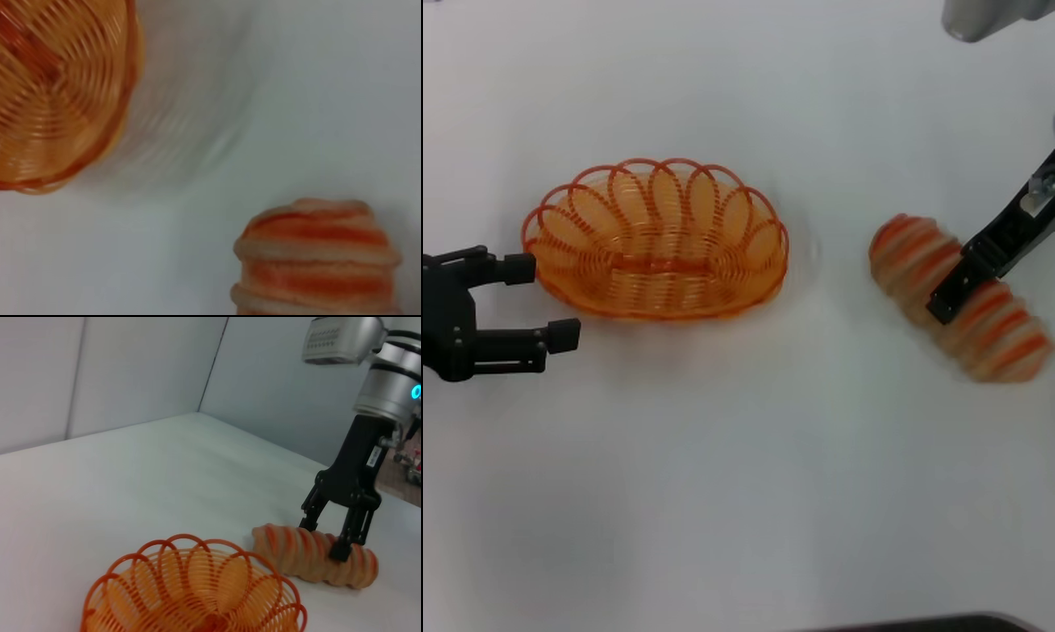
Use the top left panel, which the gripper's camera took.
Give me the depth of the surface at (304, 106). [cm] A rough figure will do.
22 centimeters
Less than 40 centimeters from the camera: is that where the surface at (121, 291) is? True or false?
True
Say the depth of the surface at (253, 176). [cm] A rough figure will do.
22 centimeters
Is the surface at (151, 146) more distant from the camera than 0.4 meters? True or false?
False
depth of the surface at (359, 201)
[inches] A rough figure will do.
8 inches
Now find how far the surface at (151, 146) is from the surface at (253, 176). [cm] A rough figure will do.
5 centimeters
